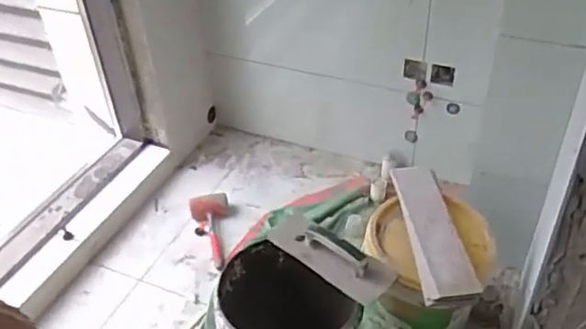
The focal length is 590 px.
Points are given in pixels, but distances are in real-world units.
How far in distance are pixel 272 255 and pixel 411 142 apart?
0.890 meters

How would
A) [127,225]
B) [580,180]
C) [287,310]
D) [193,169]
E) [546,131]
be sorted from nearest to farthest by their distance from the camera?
[580,180] → [287,310] → [546,131] → [127,225] → [193,169]

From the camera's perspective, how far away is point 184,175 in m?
2.154

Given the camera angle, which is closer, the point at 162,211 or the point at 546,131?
the point at 546,131

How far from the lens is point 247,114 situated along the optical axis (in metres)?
2.305

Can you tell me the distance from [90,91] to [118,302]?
0.853 metres

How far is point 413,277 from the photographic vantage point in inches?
50.91

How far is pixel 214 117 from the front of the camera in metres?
2.298

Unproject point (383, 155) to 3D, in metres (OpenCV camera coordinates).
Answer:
(0.331, -0.032, 2.151)

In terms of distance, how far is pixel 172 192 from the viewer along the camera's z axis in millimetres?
2090

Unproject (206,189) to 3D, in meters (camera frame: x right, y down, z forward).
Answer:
(-0.312, 0.091, 2.111)

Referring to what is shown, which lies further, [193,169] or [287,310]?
[193,169]

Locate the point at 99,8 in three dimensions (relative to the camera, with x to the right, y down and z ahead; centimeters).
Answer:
(-62.7, -50.5, 190.6)

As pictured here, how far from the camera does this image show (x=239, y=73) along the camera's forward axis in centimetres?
224.4

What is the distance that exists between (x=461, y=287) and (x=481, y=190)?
2.132 ft

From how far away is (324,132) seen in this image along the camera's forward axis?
2.224 m

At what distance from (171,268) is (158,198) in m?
0.355

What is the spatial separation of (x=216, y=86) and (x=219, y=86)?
13 mm

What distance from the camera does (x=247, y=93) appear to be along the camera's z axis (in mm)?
2274

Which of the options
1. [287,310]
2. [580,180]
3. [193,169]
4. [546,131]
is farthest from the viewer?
[193,169]

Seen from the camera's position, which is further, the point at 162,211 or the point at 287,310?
the point at 162,211

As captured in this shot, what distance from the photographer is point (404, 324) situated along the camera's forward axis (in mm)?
1443

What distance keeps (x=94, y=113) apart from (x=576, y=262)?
1.757 meters
